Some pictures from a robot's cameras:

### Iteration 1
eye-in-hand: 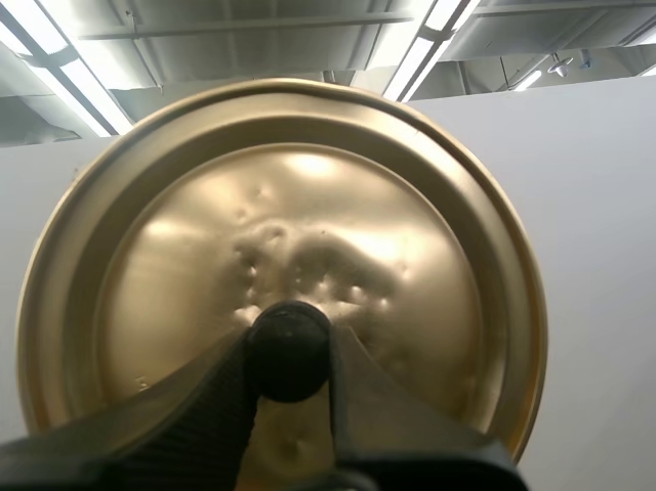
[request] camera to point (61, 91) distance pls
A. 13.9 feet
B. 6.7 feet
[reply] B. 6.7 feet

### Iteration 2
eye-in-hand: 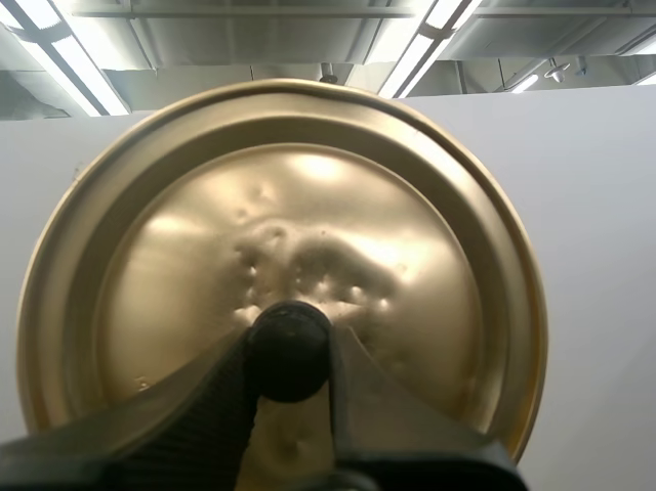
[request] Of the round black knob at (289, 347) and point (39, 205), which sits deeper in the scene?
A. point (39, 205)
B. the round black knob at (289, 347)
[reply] A. point (39, 205)
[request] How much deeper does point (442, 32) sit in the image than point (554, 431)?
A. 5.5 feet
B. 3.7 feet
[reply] A. 5.5 feet
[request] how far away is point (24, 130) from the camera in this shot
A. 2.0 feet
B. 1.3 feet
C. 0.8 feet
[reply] B. 1.3 feet
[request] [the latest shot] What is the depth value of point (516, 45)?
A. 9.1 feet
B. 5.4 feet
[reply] A. 9.1 feet
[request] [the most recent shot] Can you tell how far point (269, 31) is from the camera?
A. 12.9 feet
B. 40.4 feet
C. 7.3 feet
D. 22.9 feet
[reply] C. 7.3 feet
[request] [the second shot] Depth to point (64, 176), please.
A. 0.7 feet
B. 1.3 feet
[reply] B. 1.3 feet
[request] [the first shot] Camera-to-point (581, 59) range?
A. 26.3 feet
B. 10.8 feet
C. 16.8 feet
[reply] B. 10.8 feet
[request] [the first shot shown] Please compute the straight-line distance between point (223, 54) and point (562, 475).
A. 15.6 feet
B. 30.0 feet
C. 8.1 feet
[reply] C. 8.1 feet
